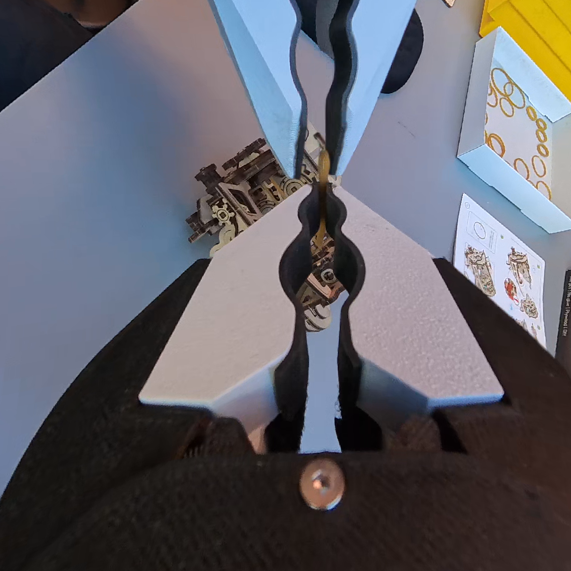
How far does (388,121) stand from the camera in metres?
0.312

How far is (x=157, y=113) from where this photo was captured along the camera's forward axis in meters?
0.223

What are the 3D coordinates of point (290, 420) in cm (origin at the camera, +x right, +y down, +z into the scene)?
(0.6, 7.3, 23.9)

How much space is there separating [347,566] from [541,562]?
0.073ft

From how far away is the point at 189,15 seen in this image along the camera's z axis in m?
0.237

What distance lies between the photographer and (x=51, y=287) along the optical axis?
19.6 cm

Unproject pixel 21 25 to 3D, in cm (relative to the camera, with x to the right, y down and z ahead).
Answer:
(-21.3, -21.5, 30.3)

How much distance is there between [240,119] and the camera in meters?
0.247

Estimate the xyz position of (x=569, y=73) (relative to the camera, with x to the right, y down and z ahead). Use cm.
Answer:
(35.8, -26.6, 39.9)

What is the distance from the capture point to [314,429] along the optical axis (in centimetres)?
25.1

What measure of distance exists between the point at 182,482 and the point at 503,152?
1.505 ft

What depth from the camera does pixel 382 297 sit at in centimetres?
8.4

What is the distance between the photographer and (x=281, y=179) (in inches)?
7.78

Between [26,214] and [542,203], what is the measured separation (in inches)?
17.11

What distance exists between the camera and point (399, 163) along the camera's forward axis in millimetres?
312
